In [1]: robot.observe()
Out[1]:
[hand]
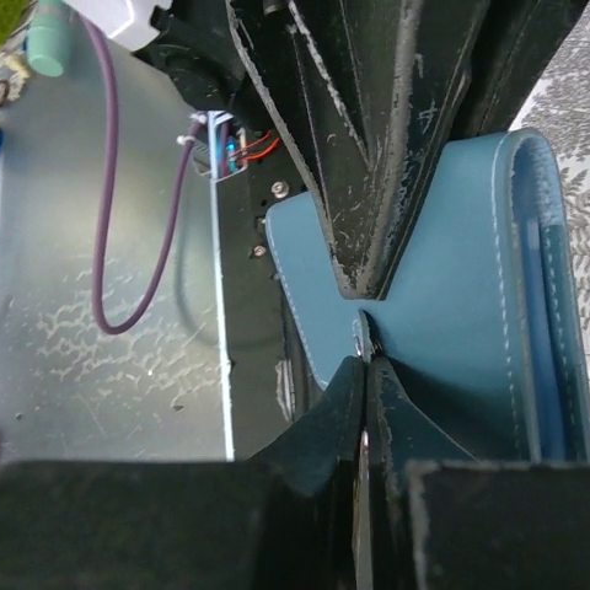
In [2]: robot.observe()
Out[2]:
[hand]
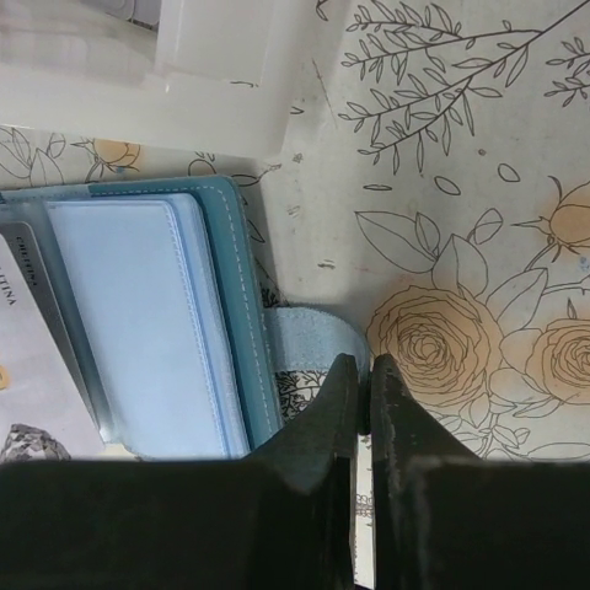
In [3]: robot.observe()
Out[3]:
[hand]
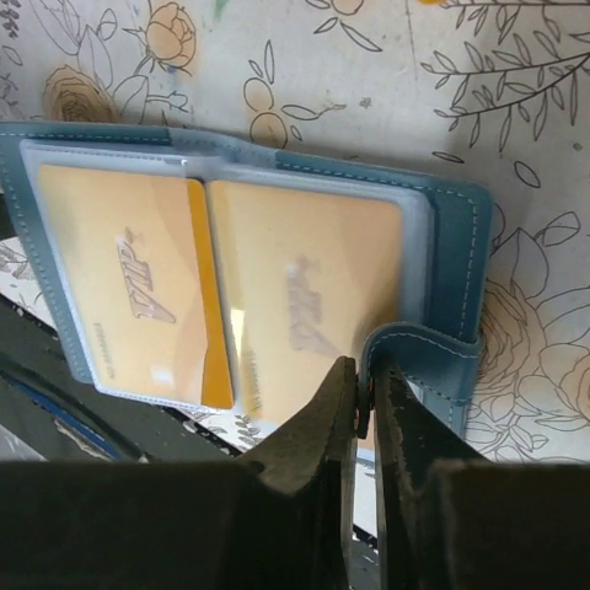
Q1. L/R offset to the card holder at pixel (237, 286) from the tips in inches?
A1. 1.5 left

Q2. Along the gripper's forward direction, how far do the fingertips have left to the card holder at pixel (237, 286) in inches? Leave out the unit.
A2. 0.8

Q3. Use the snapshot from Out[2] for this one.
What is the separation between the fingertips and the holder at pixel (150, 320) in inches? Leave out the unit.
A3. 2.9

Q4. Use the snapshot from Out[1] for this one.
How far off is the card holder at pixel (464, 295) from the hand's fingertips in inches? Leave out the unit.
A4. 1.8

